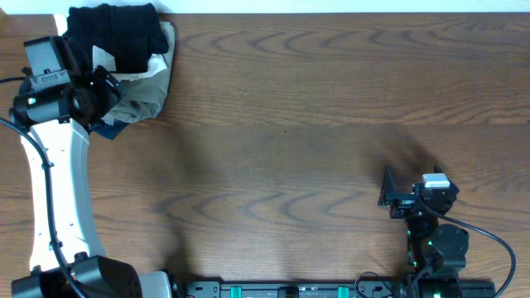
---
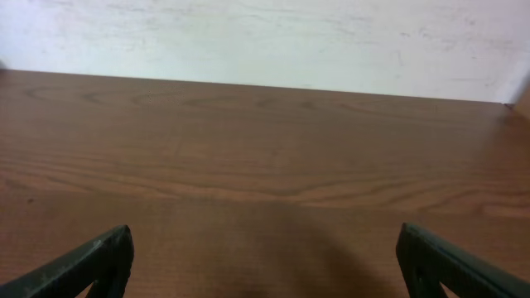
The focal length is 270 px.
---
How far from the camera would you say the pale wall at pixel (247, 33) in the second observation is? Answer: approximately 53.8 cm
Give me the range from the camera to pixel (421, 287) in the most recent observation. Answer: approximately 8.2 cm
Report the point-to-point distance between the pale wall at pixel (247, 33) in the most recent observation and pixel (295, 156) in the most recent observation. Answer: approximately 29.3 cm
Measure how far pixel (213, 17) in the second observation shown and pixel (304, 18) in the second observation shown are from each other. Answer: approximately 17.8 cm
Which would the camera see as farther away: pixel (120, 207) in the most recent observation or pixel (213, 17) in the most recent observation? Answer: pixel (213, 17) in the most recent observation
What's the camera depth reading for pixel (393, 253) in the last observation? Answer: approximately 26.7 cm
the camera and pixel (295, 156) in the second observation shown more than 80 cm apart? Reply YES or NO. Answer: NO
